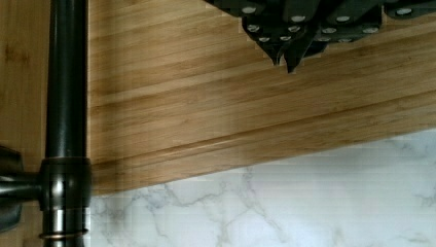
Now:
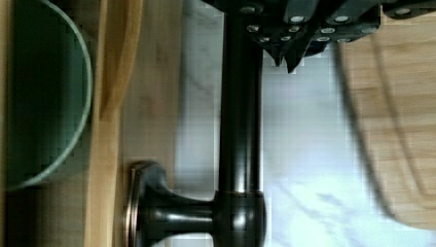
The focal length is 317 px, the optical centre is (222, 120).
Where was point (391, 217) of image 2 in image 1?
hidden
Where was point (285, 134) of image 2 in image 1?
out of view
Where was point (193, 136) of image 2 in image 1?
out of view
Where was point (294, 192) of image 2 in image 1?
out of view
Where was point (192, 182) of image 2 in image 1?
out of view
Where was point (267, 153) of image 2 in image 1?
out of view
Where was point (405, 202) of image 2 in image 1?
hidden
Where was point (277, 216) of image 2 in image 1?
out of view
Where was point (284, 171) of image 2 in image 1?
out of view
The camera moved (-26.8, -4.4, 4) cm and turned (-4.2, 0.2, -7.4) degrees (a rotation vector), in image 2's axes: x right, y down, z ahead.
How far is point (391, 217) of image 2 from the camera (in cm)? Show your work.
Same point in image 1: hidden, so can't triangulate
Depth ~ 22.4 cm
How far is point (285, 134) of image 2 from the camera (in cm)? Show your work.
Same point in image 1: out of view, so can't triangulate
Depth ~ 24.2 cm
